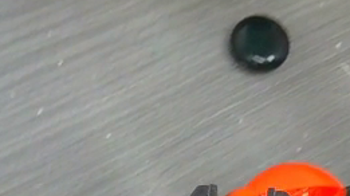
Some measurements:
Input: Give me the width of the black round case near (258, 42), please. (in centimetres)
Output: 5.0 cm.
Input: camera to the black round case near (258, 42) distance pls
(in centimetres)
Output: 41.9 cm.
